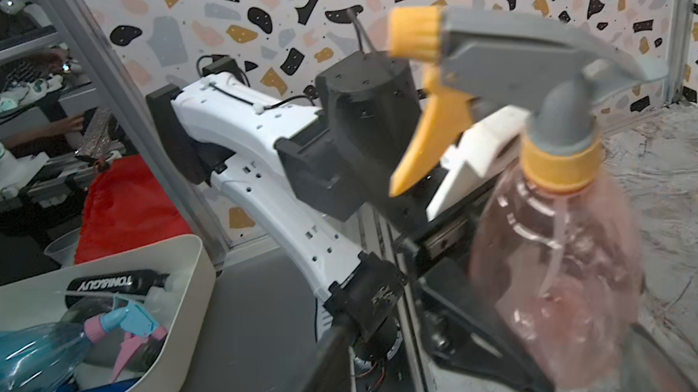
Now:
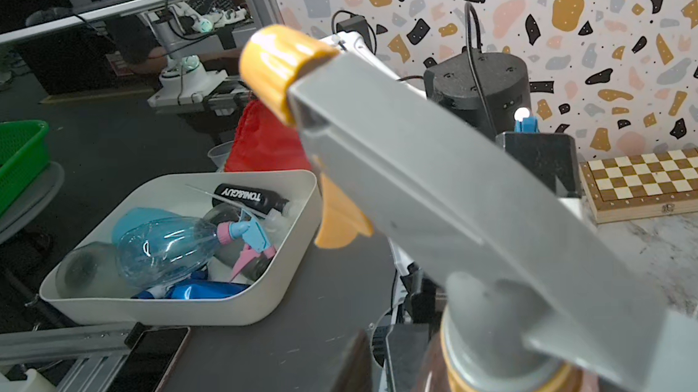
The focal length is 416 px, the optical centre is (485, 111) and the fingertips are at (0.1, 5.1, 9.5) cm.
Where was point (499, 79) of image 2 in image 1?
[386, 71]
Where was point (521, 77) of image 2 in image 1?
[404, 68]
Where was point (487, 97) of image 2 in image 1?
[378, 87]
